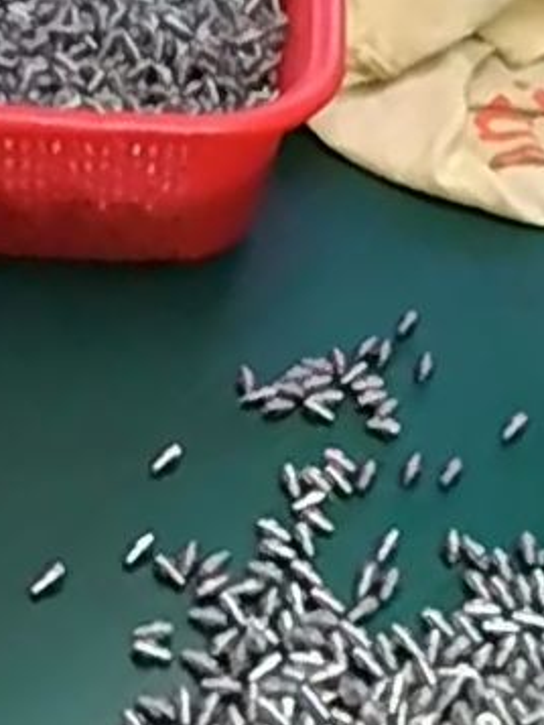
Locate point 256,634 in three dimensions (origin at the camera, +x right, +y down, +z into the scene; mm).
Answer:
(-4, 69, 326)

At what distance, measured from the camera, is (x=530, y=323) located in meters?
0.425

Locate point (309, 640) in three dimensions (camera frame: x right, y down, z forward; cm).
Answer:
(0.9, 7.0, 32.7)

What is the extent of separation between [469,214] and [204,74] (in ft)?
0.360

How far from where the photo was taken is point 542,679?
329 mm

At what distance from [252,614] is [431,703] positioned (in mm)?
49

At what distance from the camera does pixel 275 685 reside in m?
0.317

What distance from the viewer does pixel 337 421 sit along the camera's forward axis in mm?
384

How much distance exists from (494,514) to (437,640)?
4.9cm

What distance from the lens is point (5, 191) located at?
1.270 feet

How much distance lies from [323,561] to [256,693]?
4.5 centimetres

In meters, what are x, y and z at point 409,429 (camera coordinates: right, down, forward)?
(0.040, 0.020, 0.385)

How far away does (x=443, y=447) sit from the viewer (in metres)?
0.382

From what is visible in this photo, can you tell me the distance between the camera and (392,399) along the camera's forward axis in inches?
15.40

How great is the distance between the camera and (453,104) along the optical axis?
1.545 feet

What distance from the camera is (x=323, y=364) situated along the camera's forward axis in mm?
395
